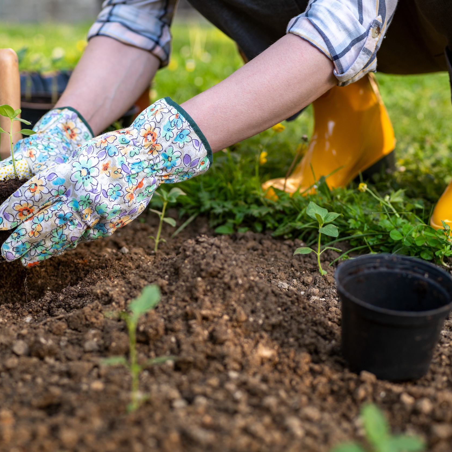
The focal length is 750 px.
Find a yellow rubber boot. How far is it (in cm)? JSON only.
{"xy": [342, 138], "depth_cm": 98.7}
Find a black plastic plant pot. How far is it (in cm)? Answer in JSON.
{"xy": [393, 313], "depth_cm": 58.2}
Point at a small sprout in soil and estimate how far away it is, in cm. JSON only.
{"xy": [131, 324], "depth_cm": 57.3}
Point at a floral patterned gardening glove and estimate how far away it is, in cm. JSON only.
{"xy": [101, 185], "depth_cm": 72.0}
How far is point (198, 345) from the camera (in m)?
0.636
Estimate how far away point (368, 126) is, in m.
0.993
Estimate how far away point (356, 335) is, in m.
0.618
